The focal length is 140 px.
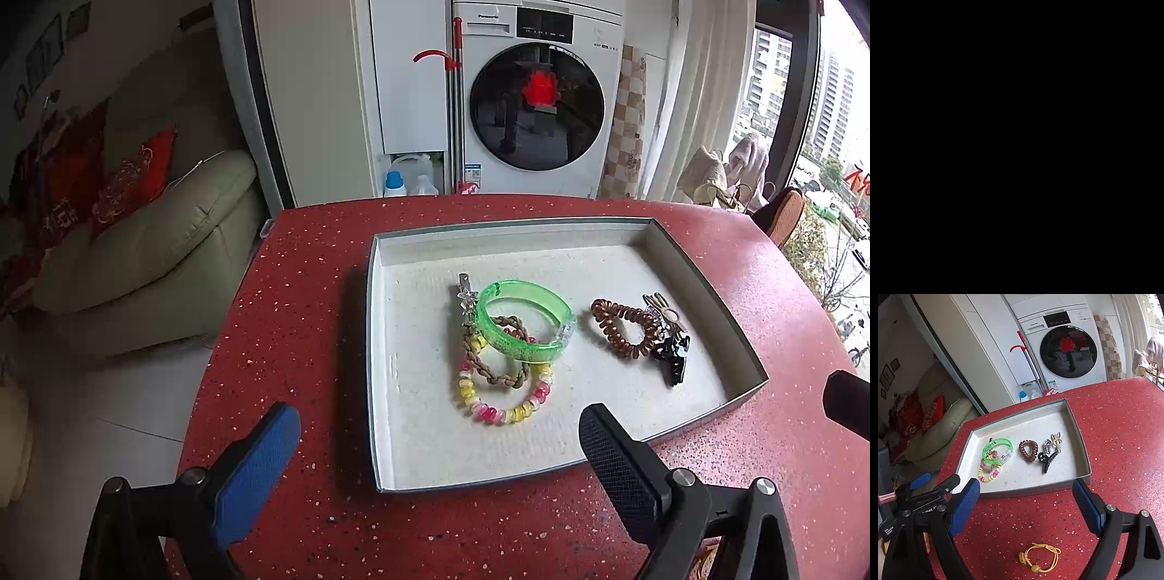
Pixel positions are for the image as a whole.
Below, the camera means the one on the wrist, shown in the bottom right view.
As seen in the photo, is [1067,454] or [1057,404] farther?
[1057,404]

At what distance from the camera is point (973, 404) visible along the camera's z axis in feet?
3.842

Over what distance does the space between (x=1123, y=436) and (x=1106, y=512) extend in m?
0.219

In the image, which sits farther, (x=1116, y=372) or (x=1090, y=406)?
(x=1116, y=372)

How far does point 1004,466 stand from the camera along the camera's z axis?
0.962 ft

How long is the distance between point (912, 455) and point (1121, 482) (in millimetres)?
1678

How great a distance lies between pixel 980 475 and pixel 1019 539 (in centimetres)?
17.2

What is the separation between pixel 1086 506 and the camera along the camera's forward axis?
0.256 feet

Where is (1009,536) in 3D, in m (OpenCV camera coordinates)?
(-0.021, 0.169, 0.184)

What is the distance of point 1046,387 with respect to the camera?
121.6 centimetres

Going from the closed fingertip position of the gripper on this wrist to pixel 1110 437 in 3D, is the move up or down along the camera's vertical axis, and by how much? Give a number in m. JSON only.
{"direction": "up", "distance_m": 0.044}

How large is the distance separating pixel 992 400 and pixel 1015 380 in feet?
1.173

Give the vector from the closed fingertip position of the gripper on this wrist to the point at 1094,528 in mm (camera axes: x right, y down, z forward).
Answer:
(39, 12, -68)

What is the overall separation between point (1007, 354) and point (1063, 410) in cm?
101.8

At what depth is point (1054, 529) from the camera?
0.548 ft

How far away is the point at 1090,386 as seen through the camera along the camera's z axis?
366 mm

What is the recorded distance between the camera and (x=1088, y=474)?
0.606 feet

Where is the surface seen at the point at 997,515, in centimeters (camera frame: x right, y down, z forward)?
(-4.5, 14.8, 22.3)

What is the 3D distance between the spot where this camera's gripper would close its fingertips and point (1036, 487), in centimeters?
8.0

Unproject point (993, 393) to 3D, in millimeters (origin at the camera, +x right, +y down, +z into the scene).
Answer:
(-219, -351, 1035)

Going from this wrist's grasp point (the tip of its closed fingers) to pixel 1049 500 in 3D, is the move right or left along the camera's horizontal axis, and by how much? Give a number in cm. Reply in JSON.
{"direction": "right", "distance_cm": 4.3}

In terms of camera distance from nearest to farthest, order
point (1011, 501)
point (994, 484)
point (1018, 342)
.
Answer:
1. point (1011, 501)
2. point (994, 484)
3. point (1018, 342)

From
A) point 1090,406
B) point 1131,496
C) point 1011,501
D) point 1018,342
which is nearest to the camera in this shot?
point 1131,496

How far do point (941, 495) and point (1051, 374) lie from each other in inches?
48.28

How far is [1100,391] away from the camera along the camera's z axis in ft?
1.086

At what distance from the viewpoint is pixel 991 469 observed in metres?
0.298

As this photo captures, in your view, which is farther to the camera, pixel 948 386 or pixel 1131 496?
pixel 948 386
